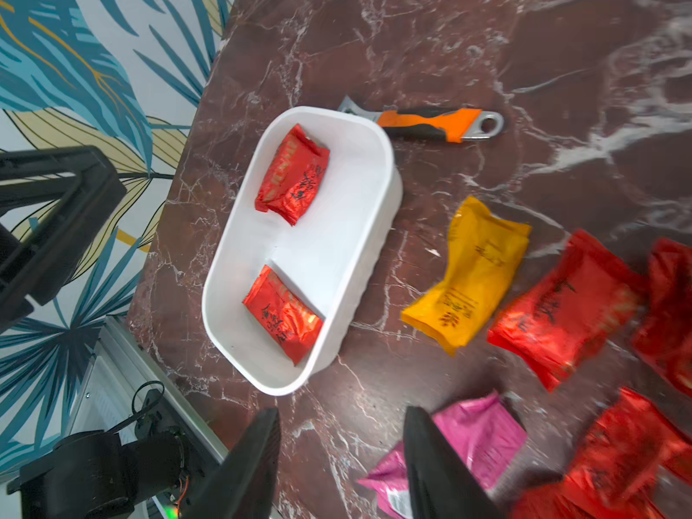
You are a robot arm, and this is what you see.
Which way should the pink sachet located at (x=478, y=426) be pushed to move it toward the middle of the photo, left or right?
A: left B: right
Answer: A
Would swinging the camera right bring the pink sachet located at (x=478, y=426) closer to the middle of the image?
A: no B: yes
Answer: B
